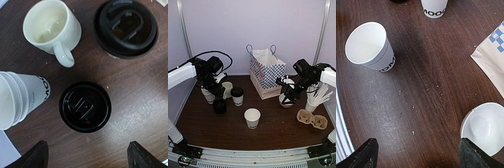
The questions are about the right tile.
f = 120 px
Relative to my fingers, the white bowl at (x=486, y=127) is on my right.
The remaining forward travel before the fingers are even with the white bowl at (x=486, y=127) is 111 millimeters.
